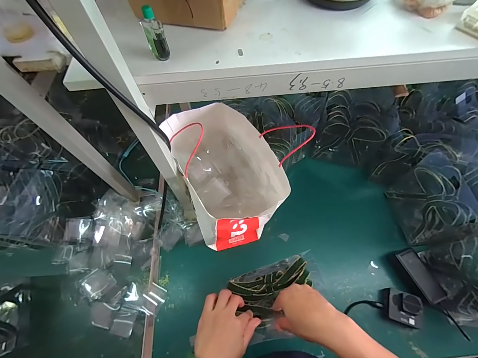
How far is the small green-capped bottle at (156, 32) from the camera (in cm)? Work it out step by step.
Edge pixels: (144, 5), (166, 60)
Real span ≈ 8.4 cm
Span in the image = sqrt((166 - 144)^2 + (60 - 5)^2) = 59 px
Focal length ≈ 230 px
Distance from the camera = focal length * real span / span in the image = 230 * 8.4 / 59 = 32.7 cm
